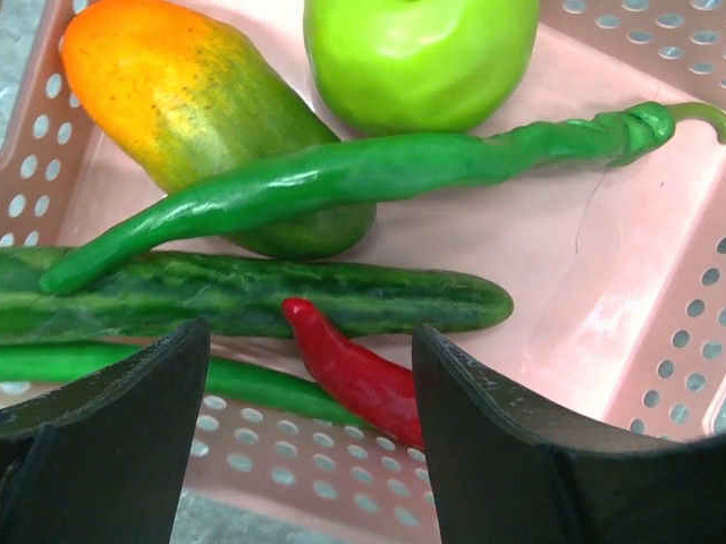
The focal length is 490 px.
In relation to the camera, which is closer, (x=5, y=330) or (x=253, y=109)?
(x=5, y=330)

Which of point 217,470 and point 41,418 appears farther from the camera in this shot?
point 217,470

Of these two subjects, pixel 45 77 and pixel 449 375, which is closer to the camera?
pixel 449 375

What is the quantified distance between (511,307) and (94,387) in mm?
171

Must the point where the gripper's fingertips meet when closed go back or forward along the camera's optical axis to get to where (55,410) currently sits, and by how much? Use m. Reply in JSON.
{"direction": "back", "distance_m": 0.073}

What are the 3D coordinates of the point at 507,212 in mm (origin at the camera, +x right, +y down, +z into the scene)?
(65, -27, 225)

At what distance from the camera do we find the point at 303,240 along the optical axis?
17.1cm

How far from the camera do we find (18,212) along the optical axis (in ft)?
0.521

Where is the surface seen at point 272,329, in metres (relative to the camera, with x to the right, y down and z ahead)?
(-0.032, 0.020, 0.171)

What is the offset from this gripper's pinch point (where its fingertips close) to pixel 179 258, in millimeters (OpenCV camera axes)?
(-44, -23, 8)

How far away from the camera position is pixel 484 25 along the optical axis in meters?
0.142

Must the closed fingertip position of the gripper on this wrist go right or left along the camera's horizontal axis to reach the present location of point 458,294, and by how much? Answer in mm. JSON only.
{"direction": "right", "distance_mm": 55}

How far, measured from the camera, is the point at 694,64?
0.205 metres

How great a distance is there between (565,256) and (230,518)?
0.202 meters

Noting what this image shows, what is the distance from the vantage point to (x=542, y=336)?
235mm

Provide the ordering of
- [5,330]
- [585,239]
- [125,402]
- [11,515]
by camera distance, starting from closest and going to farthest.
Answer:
[11,515] < [125,402] < [5,330] < [585,239]

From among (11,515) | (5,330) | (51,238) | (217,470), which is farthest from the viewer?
(51,238)

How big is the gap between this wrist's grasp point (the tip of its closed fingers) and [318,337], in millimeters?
22

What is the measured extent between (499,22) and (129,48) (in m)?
0.110

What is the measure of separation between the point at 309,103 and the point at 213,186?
0.085 meters

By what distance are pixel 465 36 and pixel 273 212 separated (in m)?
0.075

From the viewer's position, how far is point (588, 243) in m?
0.232

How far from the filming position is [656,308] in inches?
9.44

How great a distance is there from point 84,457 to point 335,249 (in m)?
0.124

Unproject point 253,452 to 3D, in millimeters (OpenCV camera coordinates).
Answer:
(-37, 61, 161)

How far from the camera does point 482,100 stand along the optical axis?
0.155 m

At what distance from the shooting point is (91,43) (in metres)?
0.146
